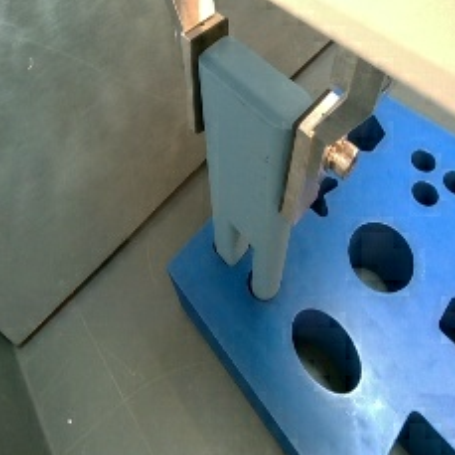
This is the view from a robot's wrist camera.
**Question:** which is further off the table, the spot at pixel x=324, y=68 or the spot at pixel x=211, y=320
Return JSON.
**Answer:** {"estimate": "spot at pixel x=211, y=320"}

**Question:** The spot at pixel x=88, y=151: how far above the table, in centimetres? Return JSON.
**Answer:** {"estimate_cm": 5.9}

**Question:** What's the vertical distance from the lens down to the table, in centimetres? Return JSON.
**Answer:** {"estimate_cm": 24.4}

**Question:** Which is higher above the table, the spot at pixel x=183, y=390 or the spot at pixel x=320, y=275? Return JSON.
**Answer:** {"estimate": "spot at pixel x=320, y=275"}

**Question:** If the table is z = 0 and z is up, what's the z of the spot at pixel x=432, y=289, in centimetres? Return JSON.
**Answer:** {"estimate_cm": 4.9}

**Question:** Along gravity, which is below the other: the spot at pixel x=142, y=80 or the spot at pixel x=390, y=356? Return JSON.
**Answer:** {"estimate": "spot at pixel x=390, y=356"}

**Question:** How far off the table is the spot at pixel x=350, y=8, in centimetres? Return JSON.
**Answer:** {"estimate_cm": 20.7}

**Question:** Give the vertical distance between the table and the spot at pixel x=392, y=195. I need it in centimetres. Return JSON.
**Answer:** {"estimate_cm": 4.9}

